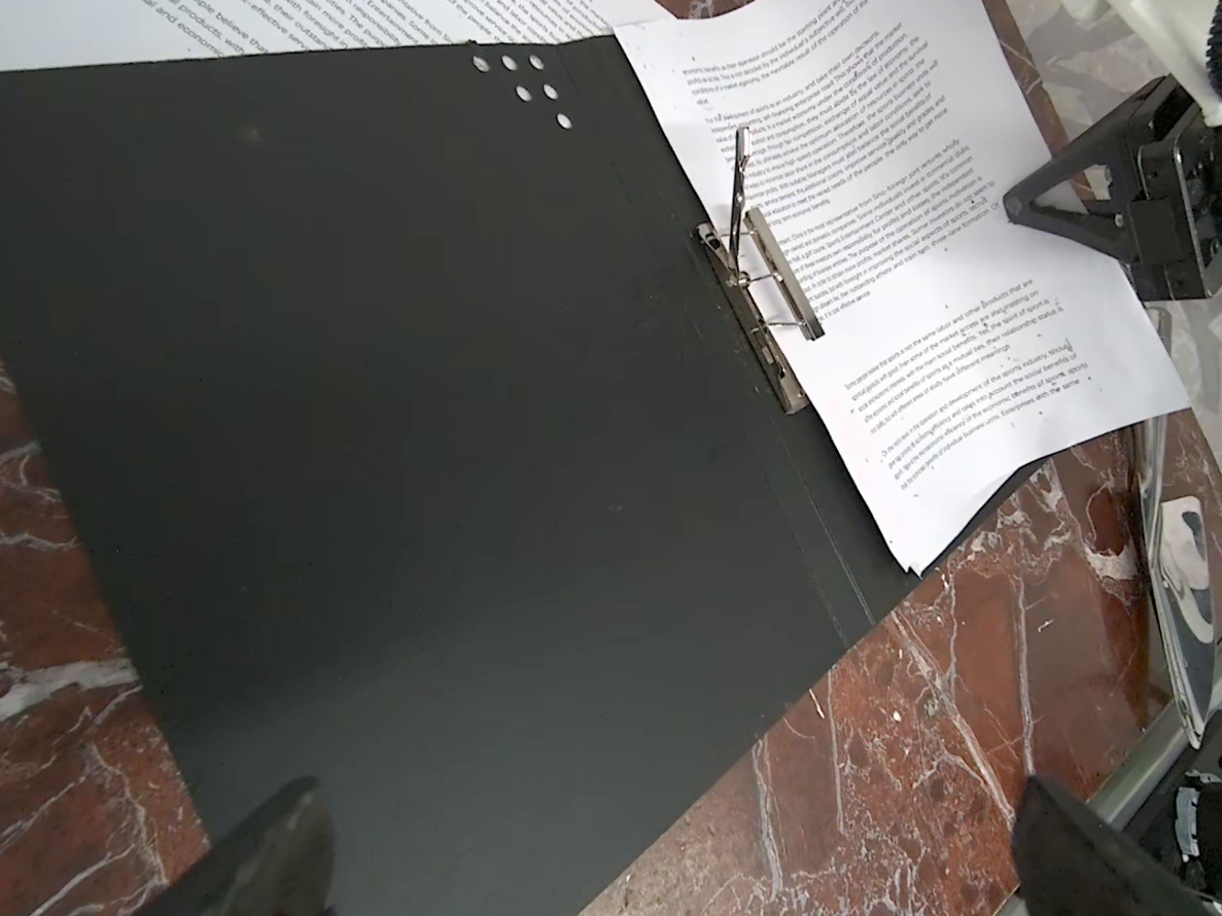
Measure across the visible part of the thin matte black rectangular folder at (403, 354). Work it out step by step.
True span ≈ 30.8 cm
Opposite edges: (270, 56), (630, 861)
Apparent span = √((630 - 270)² + (861 - 56)²) = 882 px
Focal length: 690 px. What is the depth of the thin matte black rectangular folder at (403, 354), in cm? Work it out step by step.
Distance = focal length · true span / apparent span = 690 · 30.8 / 882 = 24.1 cm
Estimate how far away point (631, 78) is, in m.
0.36
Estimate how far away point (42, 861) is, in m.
0.17
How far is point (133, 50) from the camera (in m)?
0.24
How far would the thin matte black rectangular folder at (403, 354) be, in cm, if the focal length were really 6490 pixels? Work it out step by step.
Distance = focal length · true span / apparent span = 6490 · 30.8 / 882 = 226.6 cm
